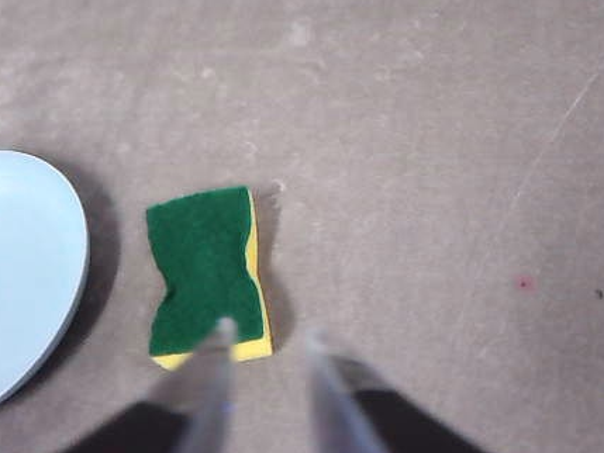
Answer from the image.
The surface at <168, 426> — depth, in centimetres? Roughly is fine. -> It's 9 centimetres away.
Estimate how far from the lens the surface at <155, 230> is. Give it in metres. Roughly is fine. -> Maybe 0.38 metres.
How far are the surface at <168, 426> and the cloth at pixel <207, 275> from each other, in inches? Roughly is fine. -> About 11 inches apart.
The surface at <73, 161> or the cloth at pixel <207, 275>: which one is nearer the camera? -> The cloth at pixel <207, 275> sits closer.
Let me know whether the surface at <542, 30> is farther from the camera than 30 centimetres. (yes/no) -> Yes
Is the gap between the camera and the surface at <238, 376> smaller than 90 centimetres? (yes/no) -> Yes
